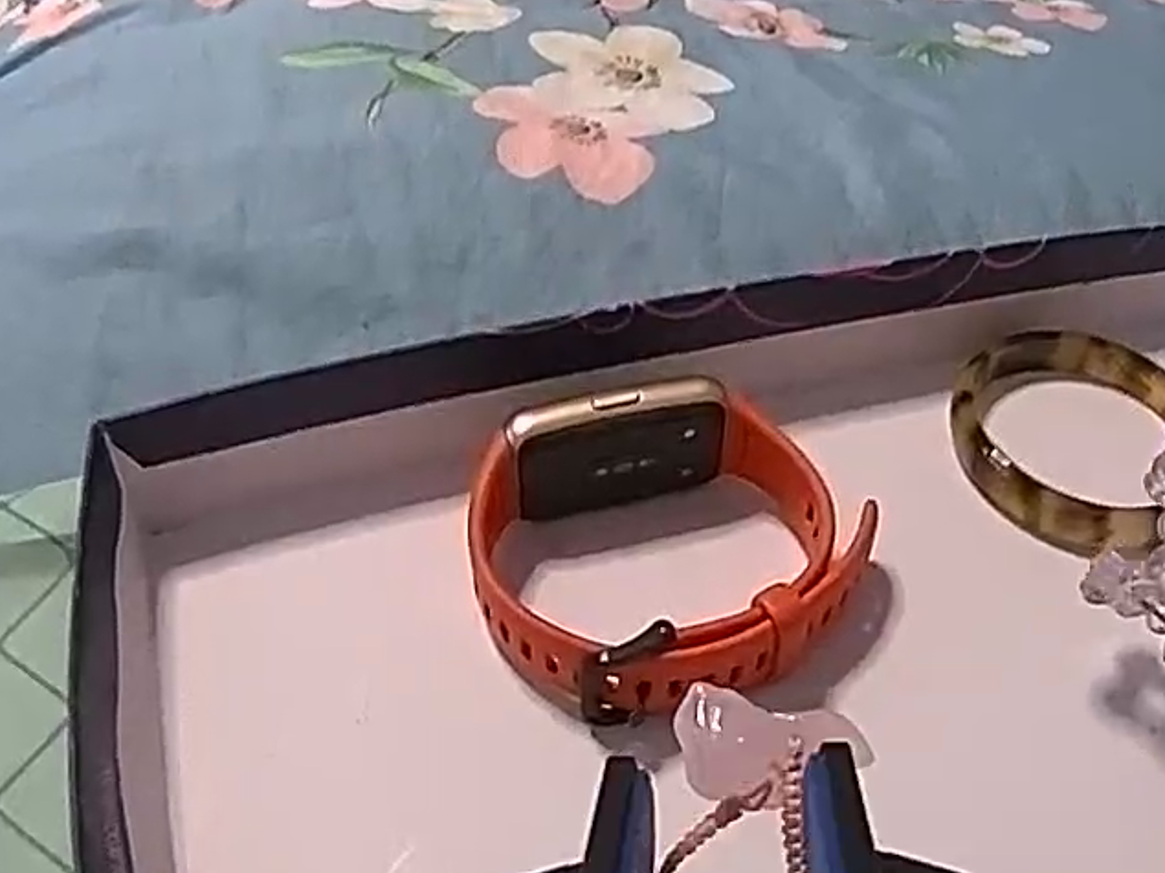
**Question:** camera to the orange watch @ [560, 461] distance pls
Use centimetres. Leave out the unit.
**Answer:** 20.5

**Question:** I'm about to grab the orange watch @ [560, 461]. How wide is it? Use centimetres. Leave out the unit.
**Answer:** 6.5

